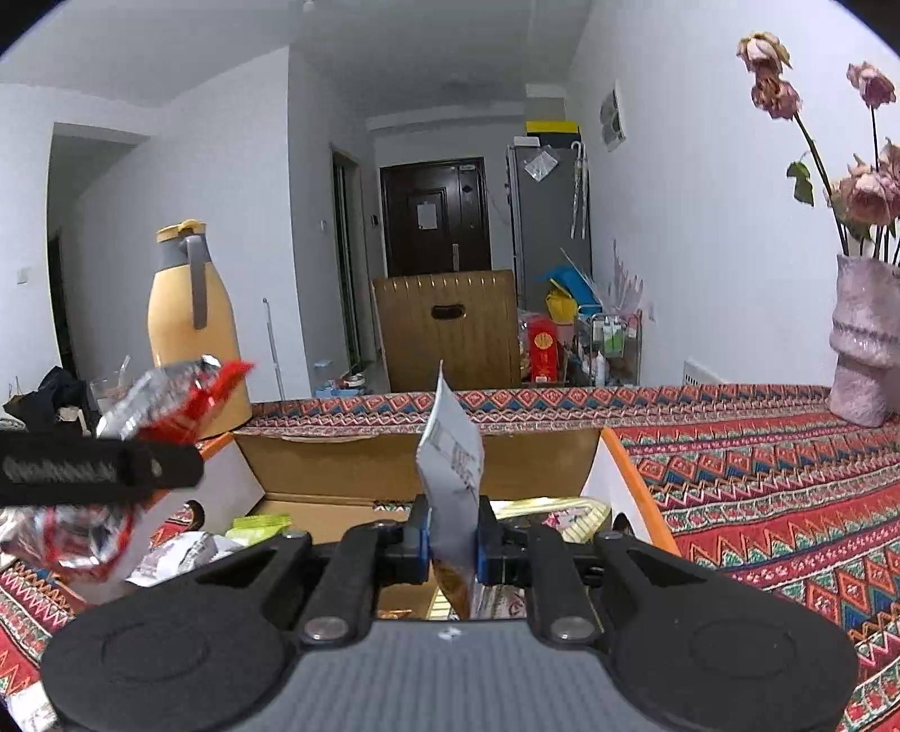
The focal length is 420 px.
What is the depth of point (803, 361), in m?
0.684
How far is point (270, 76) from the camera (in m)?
2.043
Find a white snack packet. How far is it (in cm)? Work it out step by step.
Position in the image: (453, 468)
Edge pixels: (421, 484), (479, 489)
Apparent span = sqrt((479 - 421)^2 + (489 - 484)^2) = 58 px
Actual span ≈ 1.6 cm
Depth = focal length * actual span / apparent span = 420 * 1.6 / 58 = 11.6 cm
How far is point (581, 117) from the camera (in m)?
2.399
